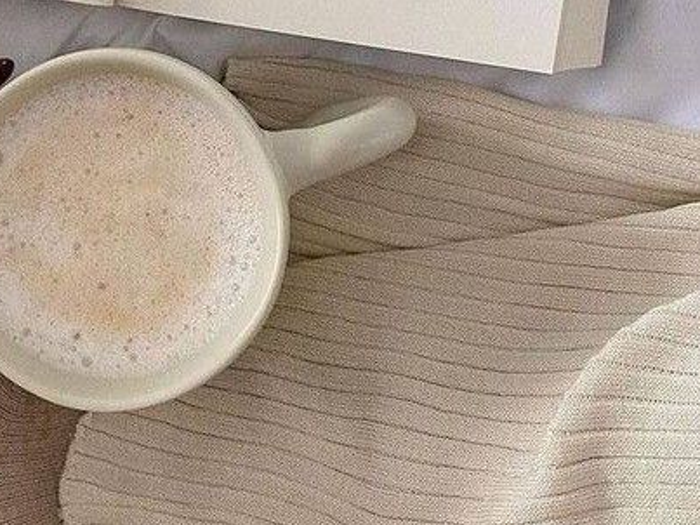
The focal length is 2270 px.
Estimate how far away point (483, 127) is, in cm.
63.3
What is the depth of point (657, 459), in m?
0.586
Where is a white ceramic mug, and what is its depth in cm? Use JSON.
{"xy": [270, 190], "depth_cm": 57.2}
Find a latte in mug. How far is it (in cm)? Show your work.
Position in the image: (113, 225)
Opposite edges: (19, 343), (207, 103)
Size in pixels = √((207 − 19)² + (343 − 103)²) = 305 px
Real size ≈ 7.9 cm
Depth = focal length × real size / size in pixels = 2270 × 7.9 / 305 = 58.8 cm
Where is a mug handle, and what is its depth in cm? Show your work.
Position in the image: (339, 139)
Opposite edges: (275, 164), (414, 112)
Size in pixels = √((414 − 275)² + (164 − 112)²) = 148 px
Real size ≈ 3.9 cm
Depth = focal length × real size / size in pixels = 2270 × 3.9 / 148 = 59.8 cm
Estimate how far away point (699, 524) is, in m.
0.582
